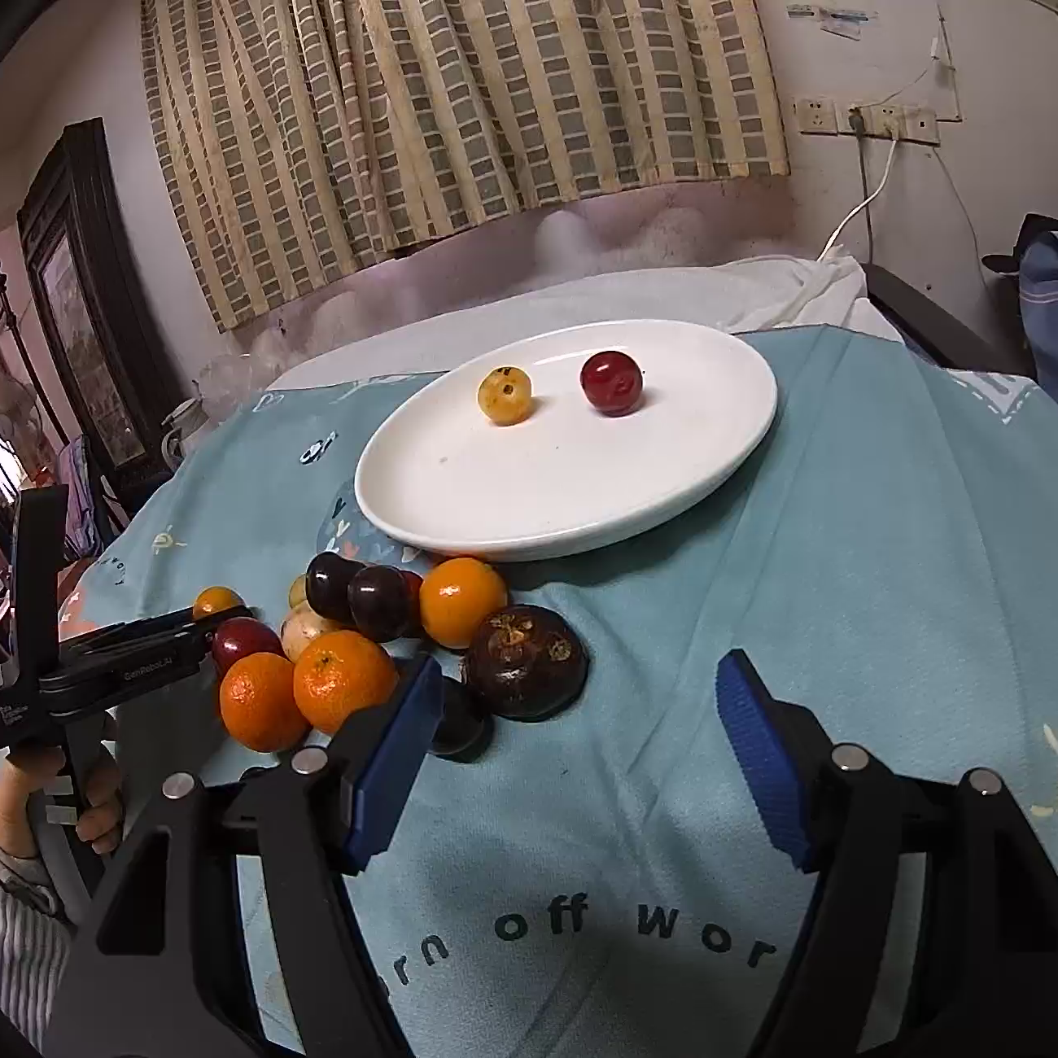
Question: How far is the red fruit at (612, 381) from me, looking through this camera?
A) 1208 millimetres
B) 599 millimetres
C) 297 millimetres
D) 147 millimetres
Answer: C) 297 millimetres

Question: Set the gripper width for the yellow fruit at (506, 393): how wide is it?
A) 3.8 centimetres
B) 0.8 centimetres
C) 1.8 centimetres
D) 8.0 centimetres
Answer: A) 3.8 centimetres

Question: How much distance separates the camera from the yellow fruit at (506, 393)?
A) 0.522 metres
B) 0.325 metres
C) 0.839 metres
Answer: B) 0.325 metres

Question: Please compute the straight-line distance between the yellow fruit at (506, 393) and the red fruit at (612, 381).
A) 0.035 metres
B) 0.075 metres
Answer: B) 0.075 metres

